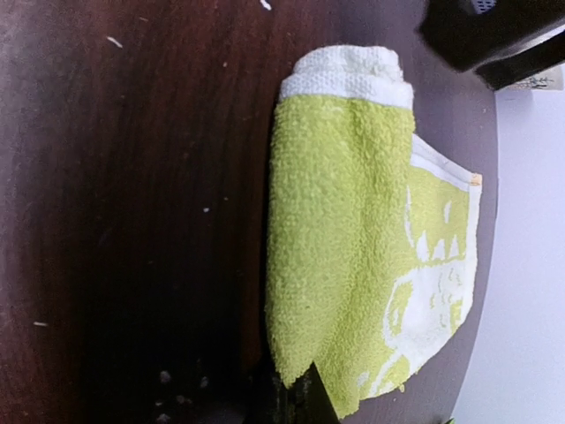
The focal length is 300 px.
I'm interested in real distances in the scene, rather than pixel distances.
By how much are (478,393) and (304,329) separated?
646 mm

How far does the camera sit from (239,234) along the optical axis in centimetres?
8.2

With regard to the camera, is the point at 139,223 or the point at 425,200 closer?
the point at 139,223

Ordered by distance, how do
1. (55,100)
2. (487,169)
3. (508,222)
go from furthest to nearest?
(508,222) → (487,169) → (55,100)

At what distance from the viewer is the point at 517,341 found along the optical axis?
1.378 feet

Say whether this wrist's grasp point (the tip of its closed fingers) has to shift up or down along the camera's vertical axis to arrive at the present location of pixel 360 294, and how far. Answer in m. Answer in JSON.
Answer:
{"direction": "up", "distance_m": 0.030}

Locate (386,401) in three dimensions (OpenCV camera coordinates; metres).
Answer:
(0.069, 0.133, 0.172)

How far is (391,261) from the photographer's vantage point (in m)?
0.084

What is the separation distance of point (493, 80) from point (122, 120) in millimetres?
152

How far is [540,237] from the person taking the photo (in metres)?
0.417

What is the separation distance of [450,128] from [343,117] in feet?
0.632

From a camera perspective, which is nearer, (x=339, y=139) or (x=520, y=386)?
(x=339, y=139)

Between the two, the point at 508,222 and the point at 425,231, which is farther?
the point at 508,222

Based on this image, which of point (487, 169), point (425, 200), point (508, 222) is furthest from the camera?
point (508, 222)

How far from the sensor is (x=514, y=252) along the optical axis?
453mm

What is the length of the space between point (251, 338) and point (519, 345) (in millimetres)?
608

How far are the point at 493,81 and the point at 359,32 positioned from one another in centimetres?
6.9

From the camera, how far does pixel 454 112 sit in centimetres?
22.9

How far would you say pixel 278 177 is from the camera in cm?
7.8

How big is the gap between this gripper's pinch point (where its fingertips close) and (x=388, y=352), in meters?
0.057

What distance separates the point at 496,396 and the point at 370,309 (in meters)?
0.631

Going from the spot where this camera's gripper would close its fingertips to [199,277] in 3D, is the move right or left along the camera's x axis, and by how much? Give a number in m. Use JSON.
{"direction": "left", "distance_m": 0.024}

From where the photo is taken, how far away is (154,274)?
66 millimetres

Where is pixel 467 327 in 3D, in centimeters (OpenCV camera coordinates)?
(26.8, 17.4, 36.5)

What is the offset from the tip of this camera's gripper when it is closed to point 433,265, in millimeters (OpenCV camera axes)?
(83, -22, 66)

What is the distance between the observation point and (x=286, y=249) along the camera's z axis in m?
0.076

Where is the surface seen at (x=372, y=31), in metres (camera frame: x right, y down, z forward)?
(0.043, -0.089, 0.127)
